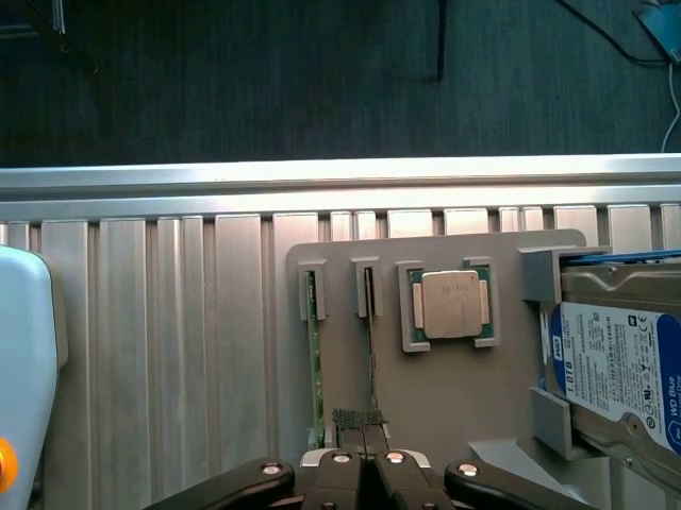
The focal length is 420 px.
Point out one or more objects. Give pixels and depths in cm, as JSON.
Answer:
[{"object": "grey holder", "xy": [446, 413], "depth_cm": 28.2}, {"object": "ram", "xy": [369, 339], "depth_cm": 26.1}, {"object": "hard drive", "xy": [618, 361], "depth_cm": 20.7}, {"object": "square silver processor chip", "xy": [451, 303], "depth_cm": 27.1}]

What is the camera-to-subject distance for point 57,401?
11.06 inches

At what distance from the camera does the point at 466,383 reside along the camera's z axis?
0.28 m

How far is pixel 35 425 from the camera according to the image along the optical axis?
0.24 meters

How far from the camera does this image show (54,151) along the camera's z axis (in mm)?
1111

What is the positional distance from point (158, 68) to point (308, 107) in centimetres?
42.5

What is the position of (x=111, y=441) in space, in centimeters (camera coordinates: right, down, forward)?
(-15.5, 12.3, 28.1)

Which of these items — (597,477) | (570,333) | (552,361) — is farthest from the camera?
(597,477)

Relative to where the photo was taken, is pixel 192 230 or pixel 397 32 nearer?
pixel 192 230

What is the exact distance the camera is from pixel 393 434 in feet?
0.92

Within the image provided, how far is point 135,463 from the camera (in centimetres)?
28.1

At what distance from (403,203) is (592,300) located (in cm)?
13.1

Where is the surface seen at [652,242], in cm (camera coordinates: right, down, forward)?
(22.9, -1.3, 30.3)

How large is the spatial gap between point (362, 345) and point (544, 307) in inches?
4.83

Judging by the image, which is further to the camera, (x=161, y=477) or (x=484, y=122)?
(x=484, y=122)

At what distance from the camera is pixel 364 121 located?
3.810 feet

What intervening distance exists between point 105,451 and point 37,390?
68 millimetres

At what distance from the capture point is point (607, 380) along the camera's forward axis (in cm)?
21.5
